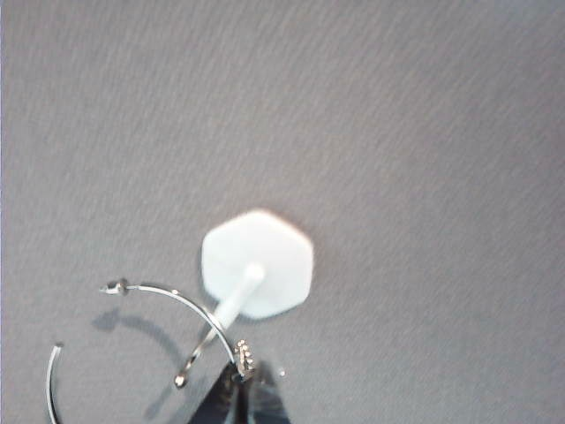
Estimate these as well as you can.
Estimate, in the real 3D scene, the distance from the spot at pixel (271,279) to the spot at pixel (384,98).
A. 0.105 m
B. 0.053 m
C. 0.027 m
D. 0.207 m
B

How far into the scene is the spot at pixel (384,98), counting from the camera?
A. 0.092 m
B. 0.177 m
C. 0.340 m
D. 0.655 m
A

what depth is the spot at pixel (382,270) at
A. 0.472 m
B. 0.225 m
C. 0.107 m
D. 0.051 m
C

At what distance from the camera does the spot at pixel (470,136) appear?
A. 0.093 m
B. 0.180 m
A

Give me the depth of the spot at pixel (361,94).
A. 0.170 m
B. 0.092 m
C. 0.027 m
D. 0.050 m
B

